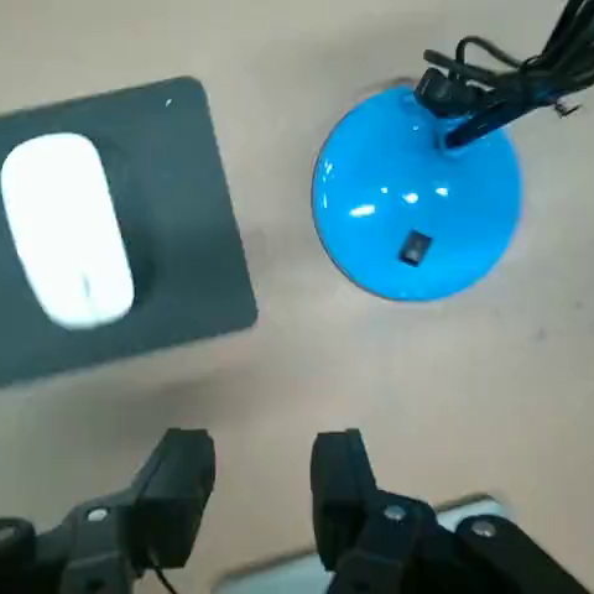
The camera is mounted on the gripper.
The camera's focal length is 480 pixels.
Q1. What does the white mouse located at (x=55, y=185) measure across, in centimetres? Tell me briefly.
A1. I'd estimate 6 cm.

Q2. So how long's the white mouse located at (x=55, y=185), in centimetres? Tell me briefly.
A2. It measures roughly 11 cm.

